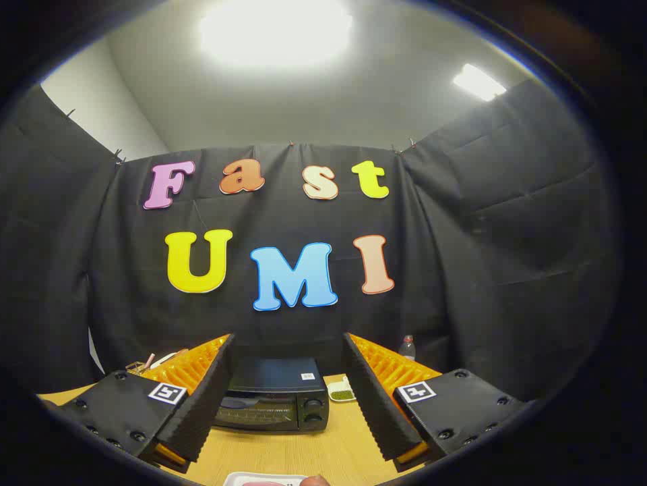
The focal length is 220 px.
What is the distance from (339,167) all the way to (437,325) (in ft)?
3.410

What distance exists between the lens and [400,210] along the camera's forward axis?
107.5 cm

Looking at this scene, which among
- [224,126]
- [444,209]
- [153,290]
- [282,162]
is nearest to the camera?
[153,290]

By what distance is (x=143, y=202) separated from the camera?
808 mm

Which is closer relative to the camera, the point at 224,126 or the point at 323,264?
the point at 323,264

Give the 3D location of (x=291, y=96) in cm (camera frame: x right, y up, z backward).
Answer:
(-27.8, 189.4, -187.1)

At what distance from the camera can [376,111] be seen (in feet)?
6.894

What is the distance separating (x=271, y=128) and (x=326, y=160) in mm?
1686

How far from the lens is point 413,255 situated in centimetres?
95.8

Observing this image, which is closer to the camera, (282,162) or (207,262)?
(207,262)

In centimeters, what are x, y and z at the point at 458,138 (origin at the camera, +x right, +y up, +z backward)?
(69.5, 58.1, -78.4)

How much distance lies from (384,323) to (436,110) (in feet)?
9.474

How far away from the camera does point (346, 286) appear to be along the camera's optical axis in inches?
34.76

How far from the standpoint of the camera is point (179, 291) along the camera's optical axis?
72.5cm

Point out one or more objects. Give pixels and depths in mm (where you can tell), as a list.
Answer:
- counter [288, 451]
- bottle [406, 347]: 552 mm
- oven [273, 397]: 312 mm
- small dish [342, 389]: 587 mm
- white tray [261, 478]

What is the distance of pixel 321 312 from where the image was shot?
826mm

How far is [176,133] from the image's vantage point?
2013 mm

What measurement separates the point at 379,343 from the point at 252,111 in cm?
276.4
